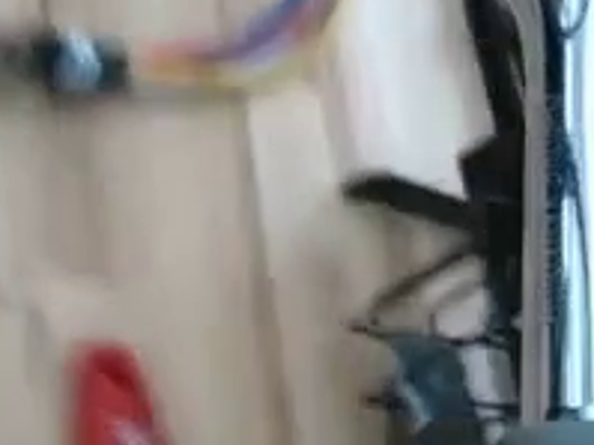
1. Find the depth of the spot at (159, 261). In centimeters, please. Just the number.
33.4
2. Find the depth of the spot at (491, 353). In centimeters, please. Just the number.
40.6
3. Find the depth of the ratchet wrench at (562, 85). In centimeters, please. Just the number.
9.8
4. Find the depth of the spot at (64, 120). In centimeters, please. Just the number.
33.2
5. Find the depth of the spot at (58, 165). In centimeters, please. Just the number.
32.3
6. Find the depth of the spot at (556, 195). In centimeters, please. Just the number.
9.3
